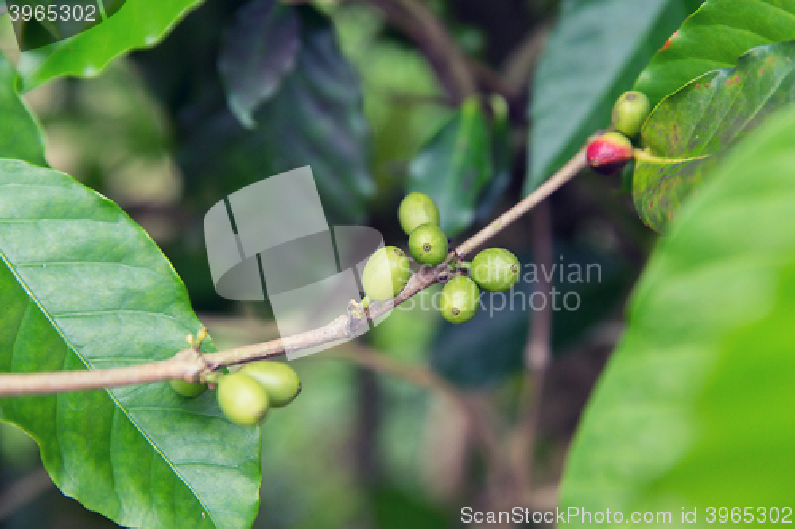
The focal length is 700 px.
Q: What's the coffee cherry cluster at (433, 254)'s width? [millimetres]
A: 33 mm
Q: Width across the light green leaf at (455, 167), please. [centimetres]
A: 3.0 cm
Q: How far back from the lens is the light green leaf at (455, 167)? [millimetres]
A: 258 mm
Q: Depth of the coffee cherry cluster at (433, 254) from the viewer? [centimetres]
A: 15.9 cm
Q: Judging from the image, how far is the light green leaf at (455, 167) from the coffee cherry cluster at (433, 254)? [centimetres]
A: 10.5 cm
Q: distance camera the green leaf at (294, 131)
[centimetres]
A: 28.3 cm
